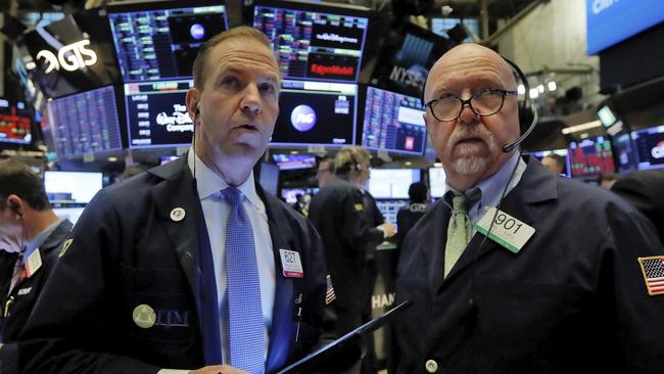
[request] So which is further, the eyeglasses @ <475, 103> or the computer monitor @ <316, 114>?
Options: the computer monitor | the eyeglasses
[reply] the computer monitor
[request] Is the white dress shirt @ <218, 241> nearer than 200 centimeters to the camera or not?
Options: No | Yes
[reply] Yes
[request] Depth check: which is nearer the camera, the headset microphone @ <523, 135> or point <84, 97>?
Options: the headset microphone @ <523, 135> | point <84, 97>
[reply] the headset microphone @ <523, 135>
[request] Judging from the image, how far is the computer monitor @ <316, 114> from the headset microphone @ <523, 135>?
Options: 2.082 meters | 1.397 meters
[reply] 1.397 meters
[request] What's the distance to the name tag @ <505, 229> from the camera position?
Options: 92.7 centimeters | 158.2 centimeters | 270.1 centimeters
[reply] 92.7 centimeters
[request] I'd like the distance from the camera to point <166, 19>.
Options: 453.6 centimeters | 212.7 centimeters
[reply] 212.7 centimeters
